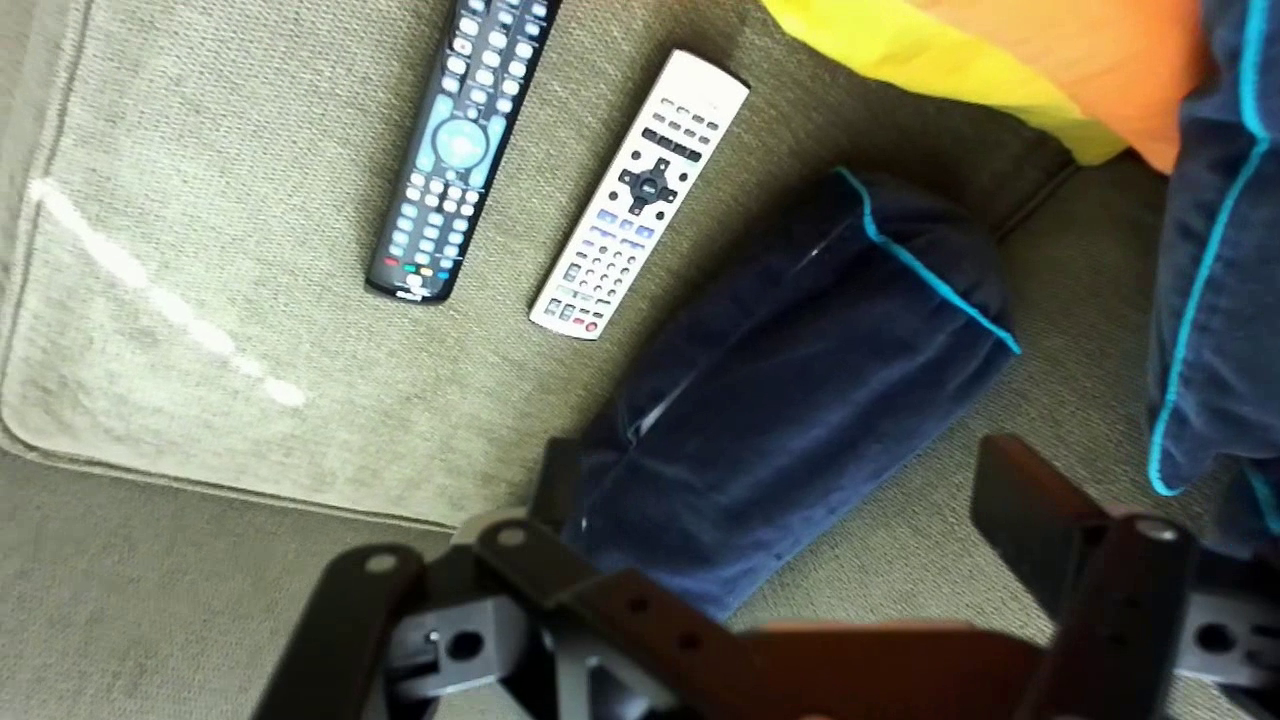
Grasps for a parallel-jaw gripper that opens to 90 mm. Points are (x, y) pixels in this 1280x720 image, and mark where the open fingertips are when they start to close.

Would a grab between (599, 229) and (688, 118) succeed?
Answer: No

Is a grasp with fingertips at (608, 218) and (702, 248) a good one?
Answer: No

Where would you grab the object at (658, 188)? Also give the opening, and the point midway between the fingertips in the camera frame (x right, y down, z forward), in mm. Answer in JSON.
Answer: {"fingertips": [[572, 187], [673, 226]], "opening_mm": 72, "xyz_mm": [-13, -97, 449]}

